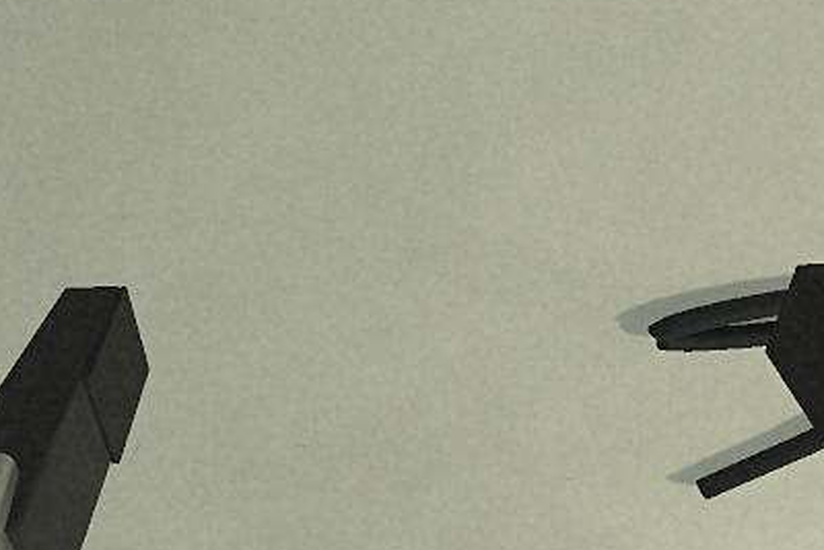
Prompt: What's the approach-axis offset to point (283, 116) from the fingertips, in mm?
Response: 72

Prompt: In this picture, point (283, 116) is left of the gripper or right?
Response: left

